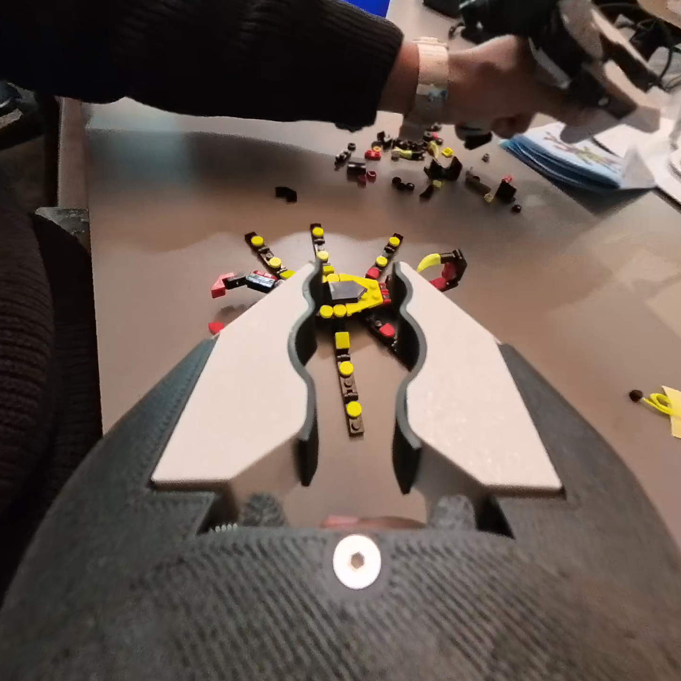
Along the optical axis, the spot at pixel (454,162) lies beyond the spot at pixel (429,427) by 25.6 cm.
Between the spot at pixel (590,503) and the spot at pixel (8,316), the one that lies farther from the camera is the spot at pixel (8,316).
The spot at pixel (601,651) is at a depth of 4.6 cm.
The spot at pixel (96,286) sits 24.2 cm from the camera.
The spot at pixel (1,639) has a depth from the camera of 5.3 cm.
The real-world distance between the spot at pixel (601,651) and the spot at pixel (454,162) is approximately 35.7 cm.
